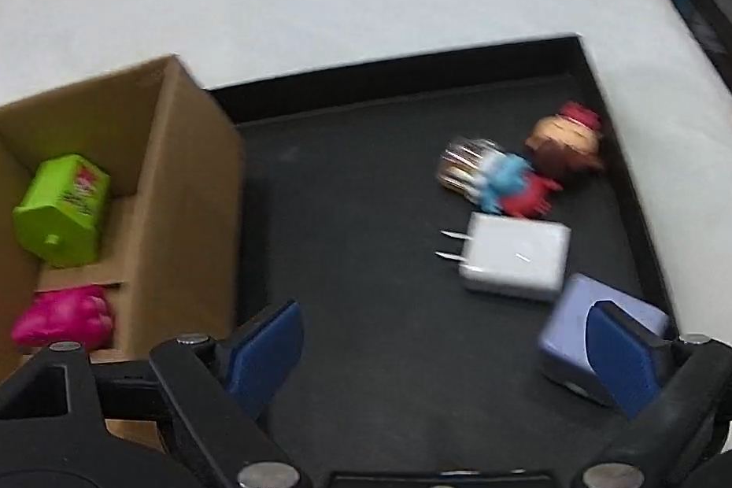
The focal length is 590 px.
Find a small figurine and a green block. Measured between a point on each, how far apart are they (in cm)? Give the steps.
Small figurine: at (563, 143), depth ≈ 28.8 cm
Green block: at (61, 211), depth ≈ 26.4 cm
Gap in the image plane ≈ 26.5 cm
Depth gap = 28.8 - 26.4 = 2.4 cm
Straight-line distance = √(gap in the image plane² + depth gap²) = √(26.5² + 2.4²) = 26.6 cm
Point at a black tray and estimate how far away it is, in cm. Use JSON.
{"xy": [419, 375], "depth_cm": 25.4}
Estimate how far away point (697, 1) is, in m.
0.449
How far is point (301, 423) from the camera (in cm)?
24.5
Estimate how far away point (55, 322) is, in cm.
24.1
